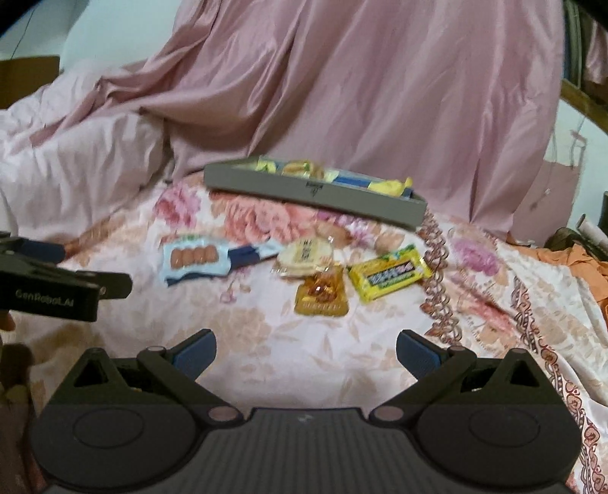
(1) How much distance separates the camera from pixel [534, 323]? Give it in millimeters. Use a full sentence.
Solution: The camera is separated from pixel [534, 323] by 320 mm.
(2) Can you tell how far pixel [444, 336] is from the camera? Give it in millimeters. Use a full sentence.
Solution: Pixel [444, 336] sits 295 mm from the camera.
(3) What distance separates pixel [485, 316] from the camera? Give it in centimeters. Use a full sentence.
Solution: Along the camera's viewing axis, pixel [485, 316] is 33.3 cm out.
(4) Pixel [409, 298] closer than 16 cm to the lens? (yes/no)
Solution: No.
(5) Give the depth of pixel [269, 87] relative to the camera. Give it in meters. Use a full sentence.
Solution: Pixel [269, 87] is at a depth of 0.532 m.
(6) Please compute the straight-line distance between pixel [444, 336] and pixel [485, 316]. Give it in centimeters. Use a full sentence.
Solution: The distance from pixel [444, 336] to pixel [485, 316] is 9.7 cm.
